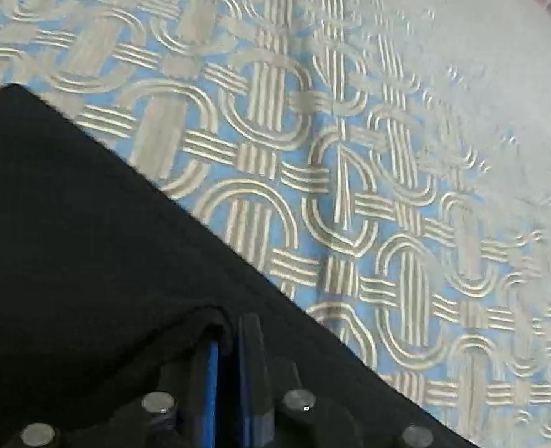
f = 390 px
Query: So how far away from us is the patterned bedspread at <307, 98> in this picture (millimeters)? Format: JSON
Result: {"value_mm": 279}
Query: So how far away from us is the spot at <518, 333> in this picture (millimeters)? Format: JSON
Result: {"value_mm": 262}
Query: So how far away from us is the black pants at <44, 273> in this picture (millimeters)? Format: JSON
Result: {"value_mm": 141}
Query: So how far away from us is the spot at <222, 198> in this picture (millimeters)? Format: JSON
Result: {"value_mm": 226}
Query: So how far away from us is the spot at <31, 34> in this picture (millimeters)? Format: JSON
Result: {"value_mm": 228}
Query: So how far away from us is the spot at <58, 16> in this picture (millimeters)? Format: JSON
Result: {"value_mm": 242}
